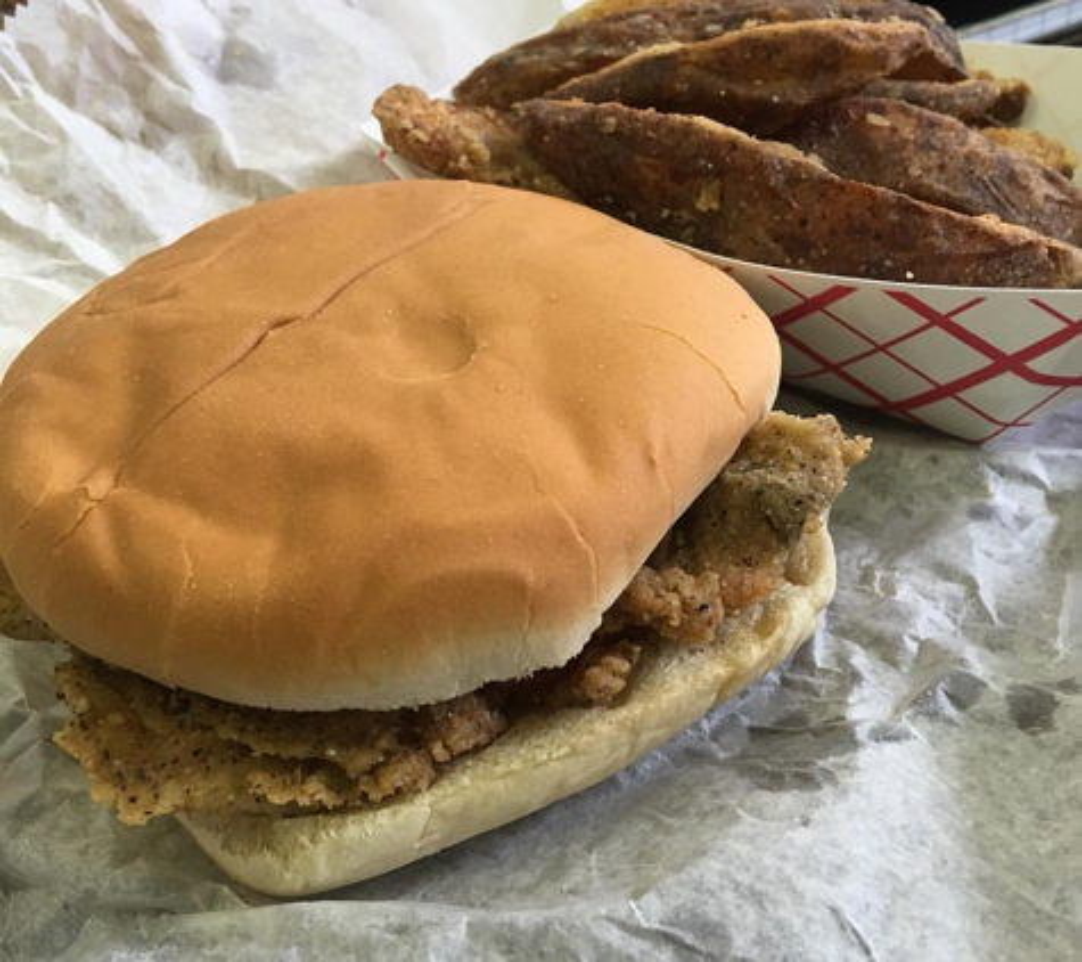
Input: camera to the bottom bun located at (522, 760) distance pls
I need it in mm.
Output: 261 mm
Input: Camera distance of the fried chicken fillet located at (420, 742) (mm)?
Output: 257 mm
